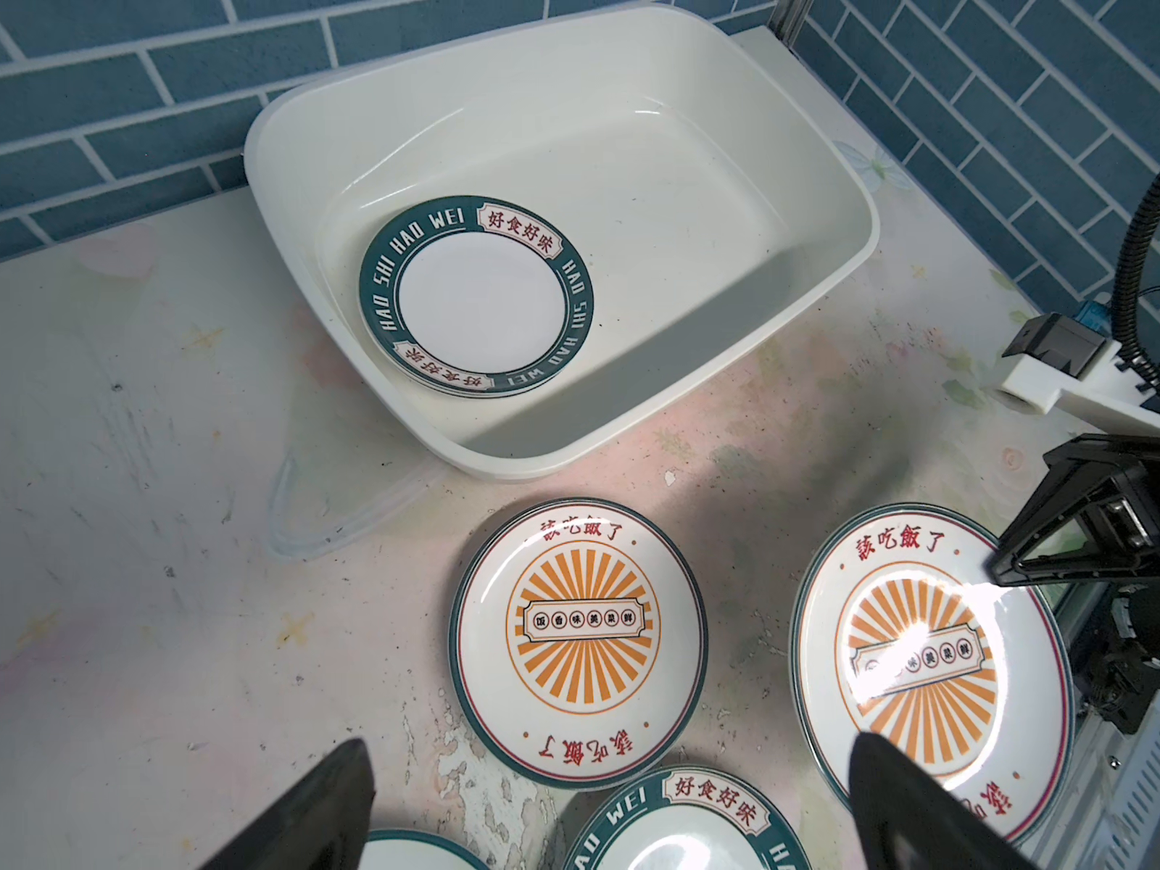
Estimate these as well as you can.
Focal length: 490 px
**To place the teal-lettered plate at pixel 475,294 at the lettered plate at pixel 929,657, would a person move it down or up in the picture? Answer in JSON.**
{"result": "down"}

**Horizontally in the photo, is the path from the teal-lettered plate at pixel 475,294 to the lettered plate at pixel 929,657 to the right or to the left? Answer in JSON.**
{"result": "right"}

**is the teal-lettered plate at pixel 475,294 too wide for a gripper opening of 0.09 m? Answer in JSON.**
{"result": true}

